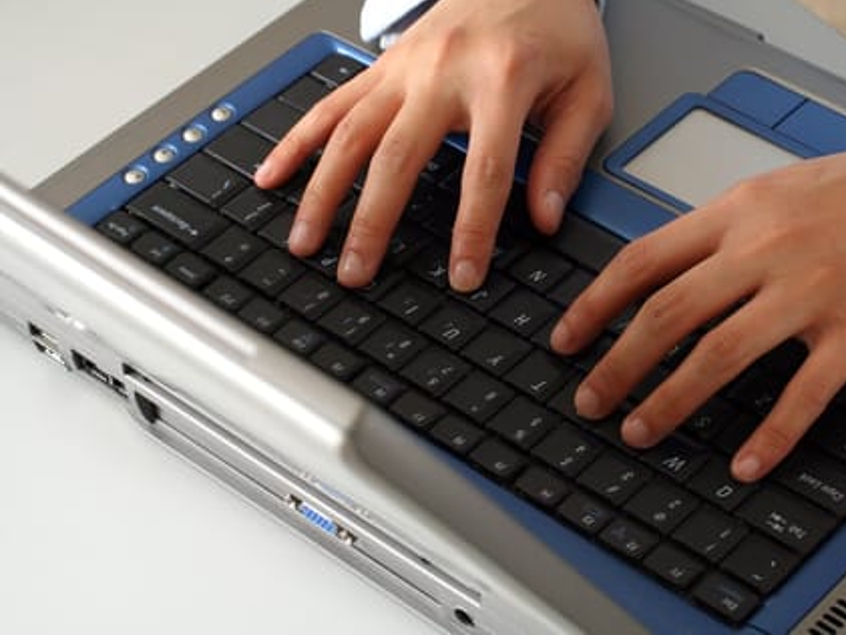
Checking: how far is the laptop keyboard from my camera right now, in inches?
37.7
Give me a length estimate for the laptop keyboard. Report lengths in inches.
10.6
